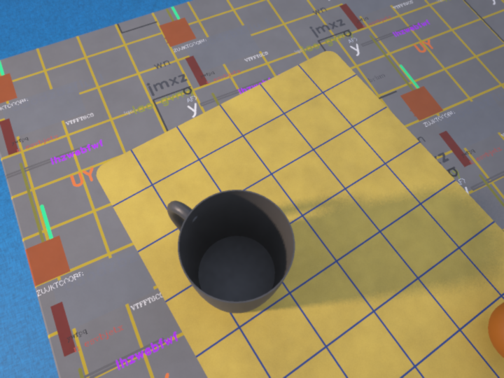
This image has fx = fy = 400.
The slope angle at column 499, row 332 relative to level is 79 degrees.
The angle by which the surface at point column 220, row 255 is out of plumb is 90 degrees.
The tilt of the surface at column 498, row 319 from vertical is 10 degrees.
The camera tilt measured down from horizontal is 66 degrees.
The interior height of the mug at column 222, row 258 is 9.4 cm.
